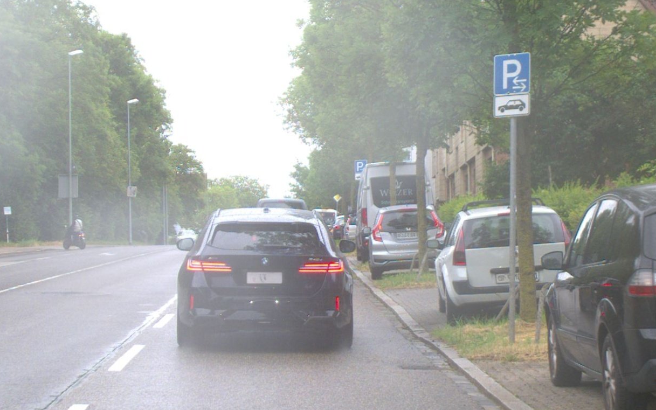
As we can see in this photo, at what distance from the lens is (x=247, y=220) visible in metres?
18.7

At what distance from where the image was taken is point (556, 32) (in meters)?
19.5

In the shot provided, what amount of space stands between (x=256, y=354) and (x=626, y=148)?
3275 centimetres

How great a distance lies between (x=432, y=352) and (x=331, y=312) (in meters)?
1.67

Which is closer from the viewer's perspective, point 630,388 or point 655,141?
point 630,388

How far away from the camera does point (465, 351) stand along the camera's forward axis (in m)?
19.5

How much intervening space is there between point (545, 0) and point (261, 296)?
440 cm

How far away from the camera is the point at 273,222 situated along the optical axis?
1877 centimetres

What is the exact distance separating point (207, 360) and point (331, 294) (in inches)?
55.9

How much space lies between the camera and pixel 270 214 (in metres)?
18.8

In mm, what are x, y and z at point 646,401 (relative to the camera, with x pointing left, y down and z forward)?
(-2080, 1280, 12128)

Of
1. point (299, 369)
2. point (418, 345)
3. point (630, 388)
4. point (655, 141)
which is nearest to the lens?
point (630, 388)

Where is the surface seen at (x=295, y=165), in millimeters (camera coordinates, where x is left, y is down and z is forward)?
(330, -400, 18776)

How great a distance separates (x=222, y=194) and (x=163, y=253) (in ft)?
2.76

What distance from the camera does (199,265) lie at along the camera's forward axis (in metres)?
18.7

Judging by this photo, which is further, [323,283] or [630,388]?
[323,283]

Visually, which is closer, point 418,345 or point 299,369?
point 299,369

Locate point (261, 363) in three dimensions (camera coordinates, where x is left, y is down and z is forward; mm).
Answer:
(654, 1558, 18229)

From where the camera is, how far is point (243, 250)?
18713 mm

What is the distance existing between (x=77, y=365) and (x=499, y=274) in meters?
6.90

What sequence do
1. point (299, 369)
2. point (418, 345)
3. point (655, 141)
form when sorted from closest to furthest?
point (299, 369) < point (418, 345) < point (655, 141)

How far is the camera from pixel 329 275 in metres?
18.7

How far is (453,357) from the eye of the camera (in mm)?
19078
